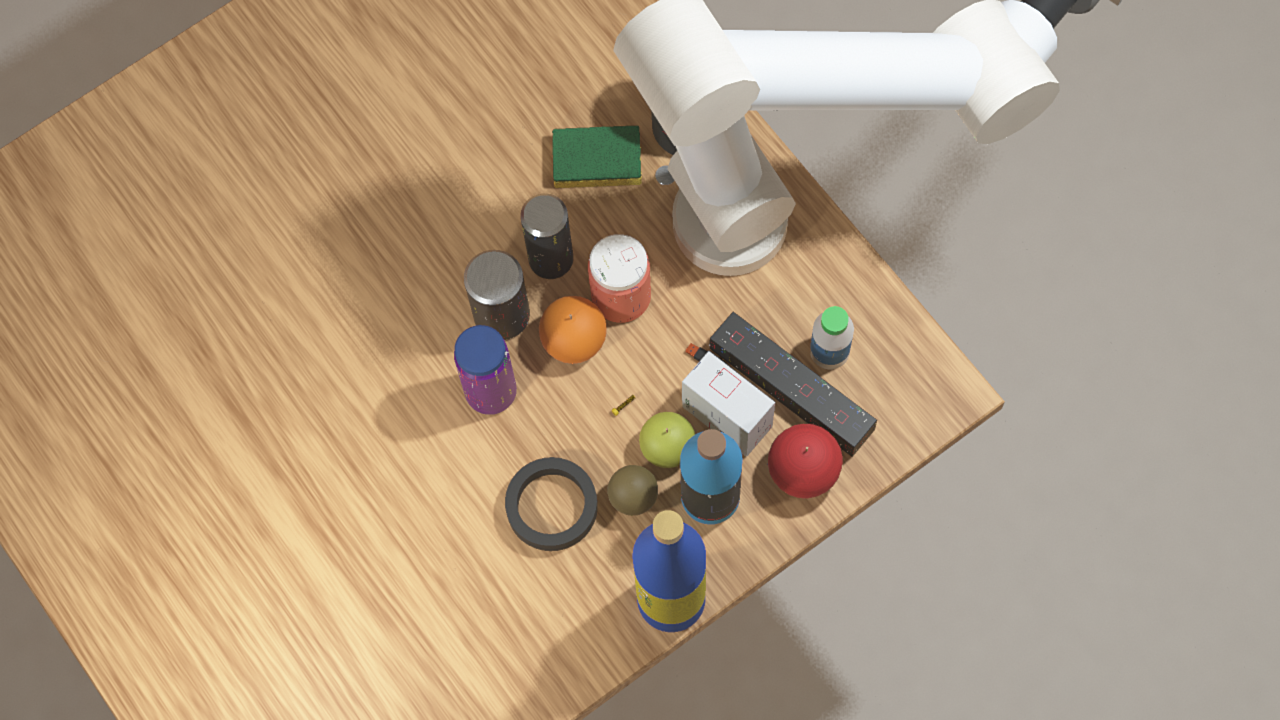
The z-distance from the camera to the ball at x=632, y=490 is 2.43 meters.
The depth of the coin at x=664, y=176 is 2.62 meters.
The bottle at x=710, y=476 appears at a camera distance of 2.33 meters.
